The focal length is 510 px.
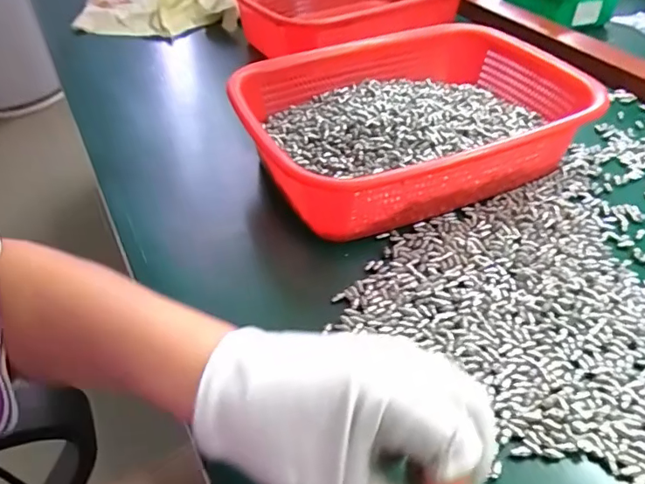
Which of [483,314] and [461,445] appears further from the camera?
[483,314]

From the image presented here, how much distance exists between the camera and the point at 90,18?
0.692 metres

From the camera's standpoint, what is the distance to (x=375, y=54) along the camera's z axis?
19.84 inches

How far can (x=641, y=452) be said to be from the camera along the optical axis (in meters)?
0.267

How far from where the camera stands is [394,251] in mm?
378

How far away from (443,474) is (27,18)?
1.833 metres

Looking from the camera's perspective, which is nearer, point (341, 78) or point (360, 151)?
point (360, 151)

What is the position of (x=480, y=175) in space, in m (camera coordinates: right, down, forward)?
(0.120, -0.051, 0.388)

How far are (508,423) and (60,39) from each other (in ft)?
2.482

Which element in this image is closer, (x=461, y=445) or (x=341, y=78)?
(x=461, y=445)

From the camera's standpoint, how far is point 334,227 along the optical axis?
0.364 meters

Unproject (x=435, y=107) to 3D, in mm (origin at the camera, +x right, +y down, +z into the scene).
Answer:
(103, -123, 464)

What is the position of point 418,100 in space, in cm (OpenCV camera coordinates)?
(8.8, -13.1, 46.9)

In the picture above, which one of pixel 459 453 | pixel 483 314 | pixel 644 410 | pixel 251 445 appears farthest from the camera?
pixel 483 314

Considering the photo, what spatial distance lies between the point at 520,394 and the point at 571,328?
6.5cm

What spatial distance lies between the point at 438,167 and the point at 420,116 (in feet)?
0.359

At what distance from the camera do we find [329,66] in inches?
19.21

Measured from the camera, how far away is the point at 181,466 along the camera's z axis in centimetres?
44.1

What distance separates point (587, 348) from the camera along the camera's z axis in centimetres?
31.5

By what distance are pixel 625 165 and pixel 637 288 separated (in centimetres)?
15.9

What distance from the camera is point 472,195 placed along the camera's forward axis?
405 mm

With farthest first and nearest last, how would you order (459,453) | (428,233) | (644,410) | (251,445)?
(428,233) > (644,410) > (251,445) > (459,453)

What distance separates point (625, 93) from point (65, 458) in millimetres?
672
